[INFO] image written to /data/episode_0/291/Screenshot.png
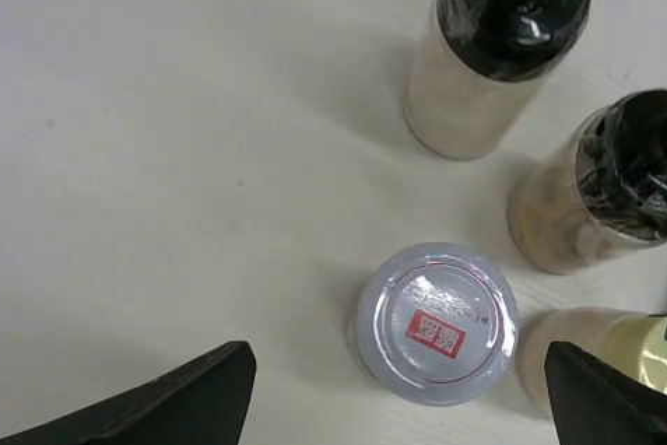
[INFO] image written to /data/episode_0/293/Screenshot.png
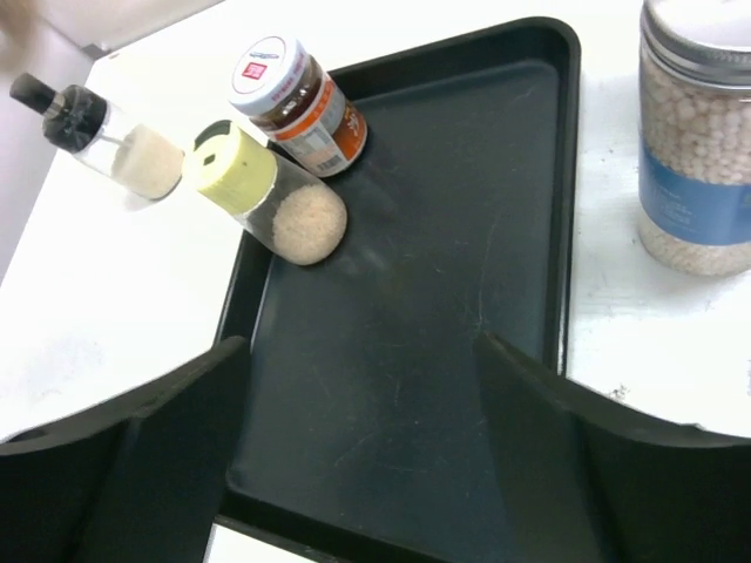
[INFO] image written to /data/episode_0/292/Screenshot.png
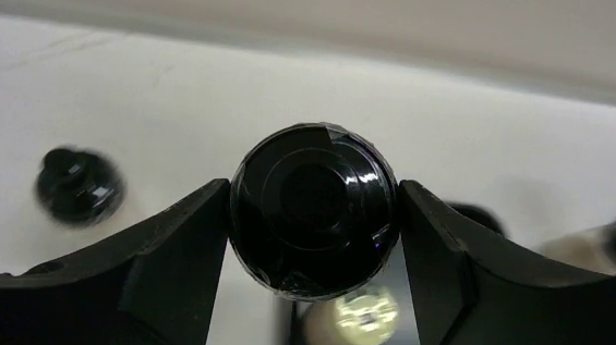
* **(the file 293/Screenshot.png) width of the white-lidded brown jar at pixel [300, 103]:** 6 cm
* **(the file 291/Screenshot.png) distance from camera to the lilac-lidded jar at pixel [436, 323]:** 20 cm
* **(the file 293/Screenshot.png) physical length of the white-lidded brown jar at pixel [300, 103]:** 10 cm
